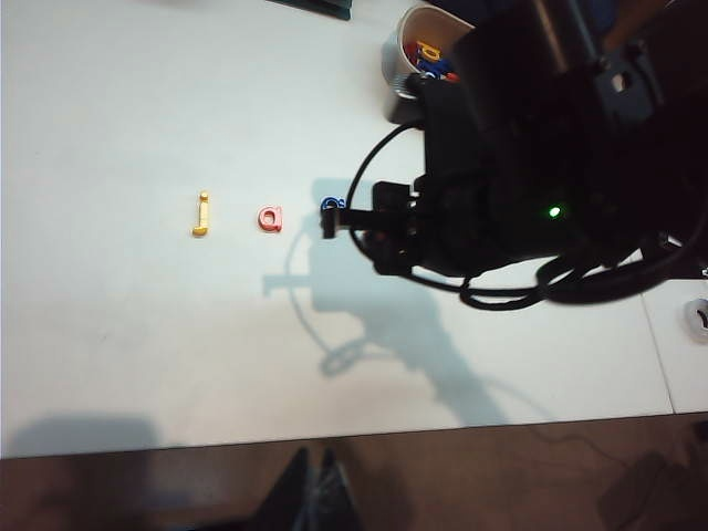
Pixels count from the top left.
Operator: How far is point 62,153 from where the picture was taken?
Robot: 427 millimeters
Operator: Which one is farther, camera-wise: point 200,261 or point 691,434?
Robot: Point 691,434
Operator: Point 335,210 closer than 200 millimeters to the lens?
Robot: No
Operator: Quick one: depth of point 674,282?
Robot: 630 millimeters
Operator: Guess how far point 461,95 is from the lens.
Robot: 315 millimeters
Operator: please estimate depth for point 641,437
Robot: 1178 millimeters
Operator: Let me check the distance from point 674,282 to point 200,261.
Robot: 564 millimeters
